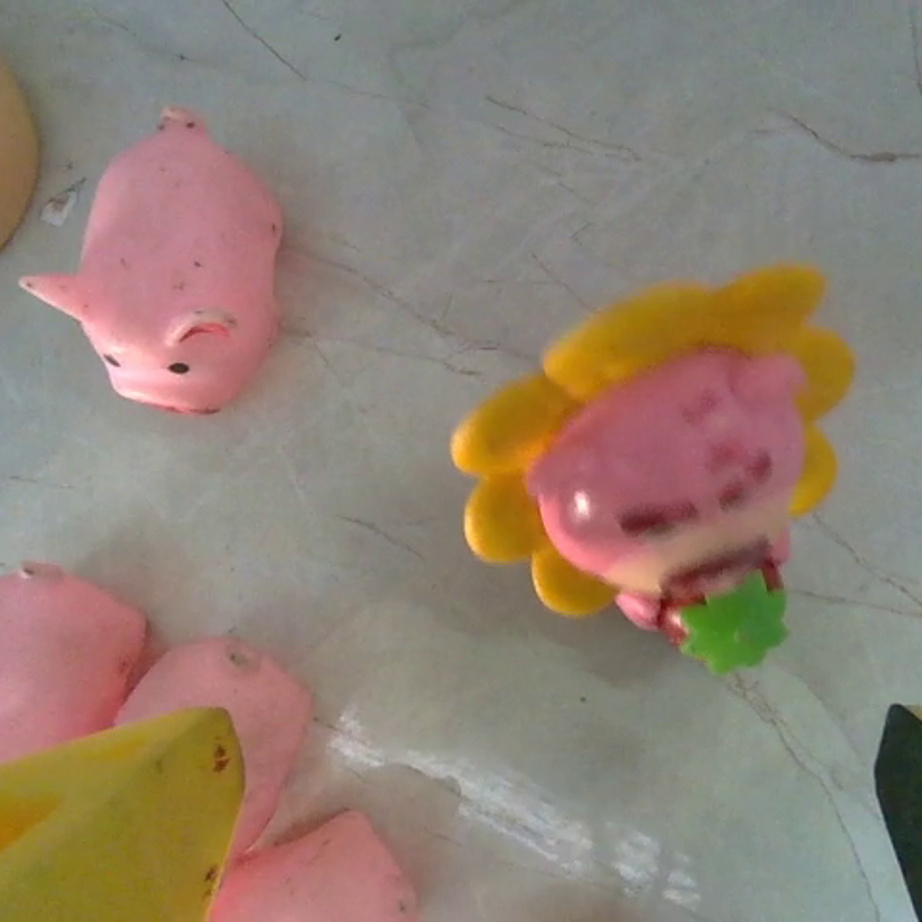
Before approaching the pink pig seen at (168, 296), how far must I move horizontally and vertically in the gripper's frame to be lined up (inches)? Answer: Move 2.5 inches left and 1.7 inches up.
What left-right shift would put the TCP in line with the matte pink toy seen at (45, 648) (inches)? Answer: Around 3.5 inches left.
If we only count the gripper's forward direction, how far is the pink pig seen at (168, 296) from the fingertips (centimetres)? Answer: Roughly 5.3 centimetres ahead of the tips.
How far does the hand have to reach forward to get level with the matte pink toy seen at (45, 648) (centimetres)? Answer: 3.3 centimetres ahead.
